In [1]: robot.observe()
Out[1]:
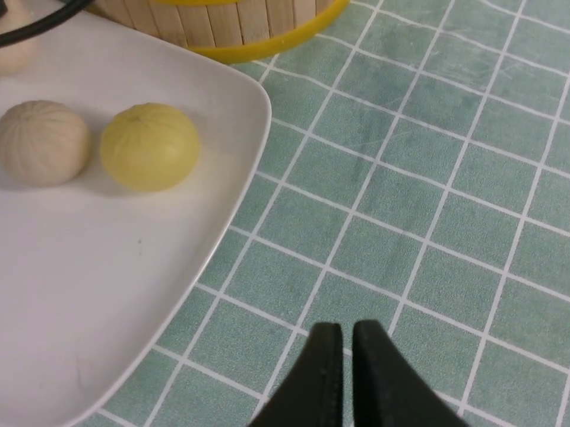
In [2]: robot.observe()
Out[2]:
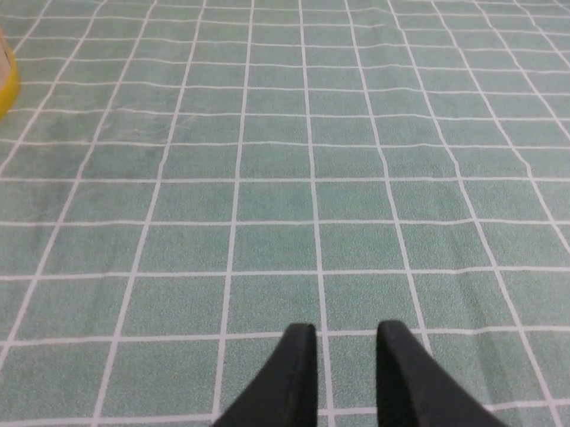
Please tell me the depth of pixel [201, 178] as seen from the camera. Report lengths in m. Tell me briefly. Estimated at 0.347 meters.
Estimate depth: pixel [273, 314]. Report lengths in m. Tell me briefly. About 0.265 meters from the camera.
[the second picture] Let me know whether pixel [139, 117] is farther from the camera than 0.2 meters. yep
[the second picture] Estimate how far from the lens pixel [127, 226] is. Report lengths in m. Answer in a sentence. Its depth is about 0.313 meters.
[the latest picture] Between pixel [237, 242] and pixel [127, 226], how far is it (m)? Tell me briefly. Roughly 0.064 meters.
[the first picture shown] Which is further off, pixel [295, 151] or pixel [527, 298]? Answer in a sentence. It would be pixel [295, 151].
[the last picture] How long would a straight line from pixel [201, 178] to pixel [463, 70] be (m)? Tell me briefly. Close to 0.256 meters.
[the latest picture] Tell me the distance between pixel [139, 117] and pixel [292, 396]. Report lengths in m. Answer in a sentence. I get 0.348 meters.
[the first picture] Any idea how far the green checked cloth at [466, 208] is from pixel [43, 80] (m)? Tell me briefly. Around 0.290 meters.
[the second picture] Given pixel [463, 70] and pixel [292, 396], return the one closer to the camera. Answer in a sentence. Pixel [292, 396] is closer to the camera.
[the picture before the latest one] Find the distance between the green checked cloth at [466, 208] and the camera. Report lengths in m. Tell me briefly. About 0.326 meters.
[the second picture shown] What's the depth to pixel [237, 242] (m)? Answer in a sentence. Its depth is about 0.303 meters.
